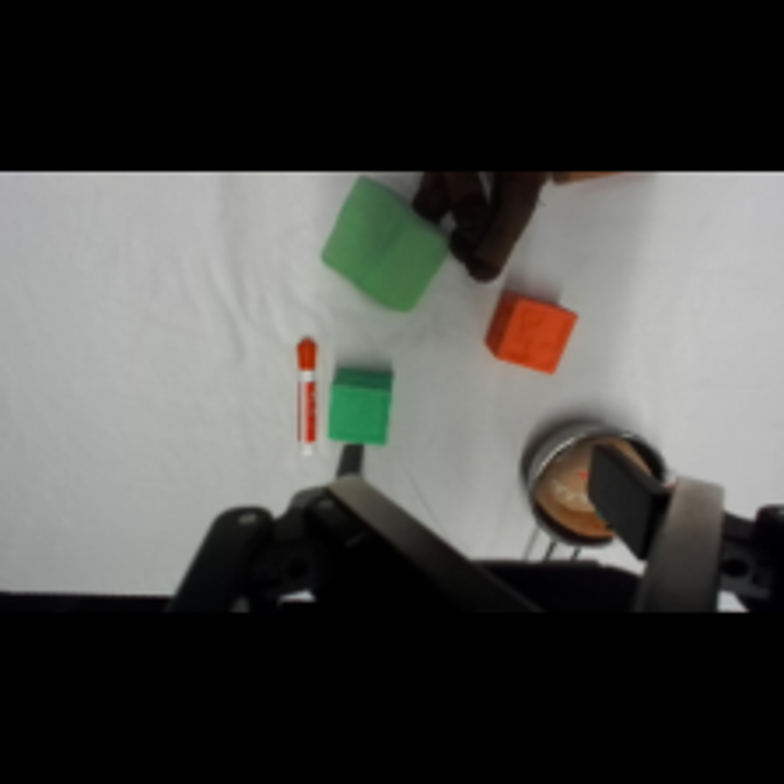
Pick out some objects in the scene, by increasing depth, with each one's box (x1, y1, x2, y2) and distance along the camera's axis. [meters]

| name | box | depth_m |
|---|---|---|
| dark brown plush toy | [413, 172, 553, 284] | 0.345 |
| green block | [322, 178, 448, 312] | 0.346 |
| orange block | [486, 290, 578, 374] | 0.365 |
| green block | [329, 371, 392, 444] | 0.391 |
| red marker | [298, 340, 318, 455] | 0.411 |
| metal pot | [522, 424, 668, 550] | 0.416 |

